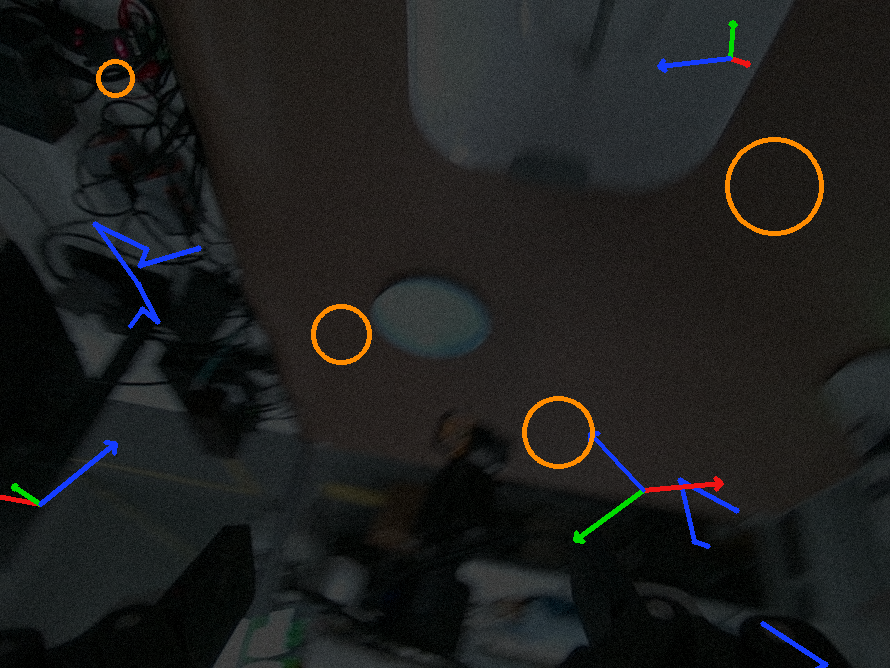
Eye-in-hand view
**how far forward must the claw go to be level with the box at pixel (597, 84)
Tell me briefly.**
23.9 centimetres.

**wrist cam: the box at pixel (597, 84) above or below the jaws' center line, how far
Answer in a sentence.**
Jog 21.1 centimetres up.

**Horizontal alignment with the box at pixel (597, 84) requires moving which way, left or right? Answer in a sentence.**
For the box at pixel (597, 84), it's right.

